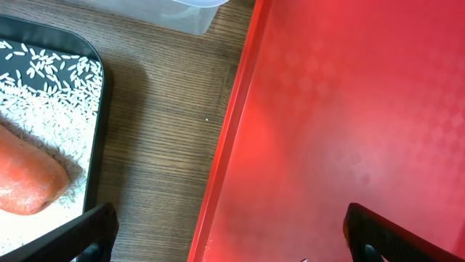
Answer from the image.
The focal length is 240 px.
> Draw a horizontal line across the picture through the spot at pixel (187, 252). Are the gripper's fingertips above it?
Yes
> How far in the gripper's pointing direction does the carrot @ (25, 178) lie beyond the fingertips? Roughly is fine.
2 inches
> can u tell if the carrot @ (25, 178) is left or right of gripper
Left
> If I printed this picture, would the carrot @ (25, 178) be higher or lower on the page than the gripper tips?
Higher
